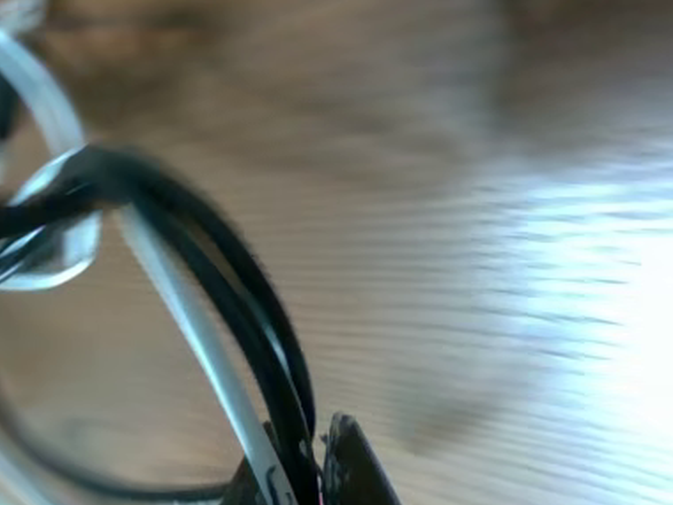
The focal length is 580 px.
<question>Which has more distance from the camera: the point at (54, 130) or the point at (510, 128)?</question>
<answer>The point at (54, 130) sits farther back.</answer>
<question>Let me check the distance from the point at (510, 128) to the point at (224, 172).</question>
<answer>~8.3 cm</answer>
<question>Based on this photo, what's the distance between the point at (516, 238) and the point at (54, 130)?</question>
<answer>16.5 cm or so.</answer>
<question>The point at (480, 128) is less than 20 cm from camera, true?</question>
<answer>yes</answer>
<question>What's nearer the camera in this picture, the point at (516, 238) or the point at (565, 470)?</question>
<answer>The point at (516, 238), by the look of it.</answer>
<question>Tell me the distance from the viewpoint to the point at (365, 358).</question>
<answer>Roughly 17.4 cm.</answer>
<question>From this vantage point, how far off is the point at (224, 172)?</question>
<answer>16.5 cm from the camera.</answer>
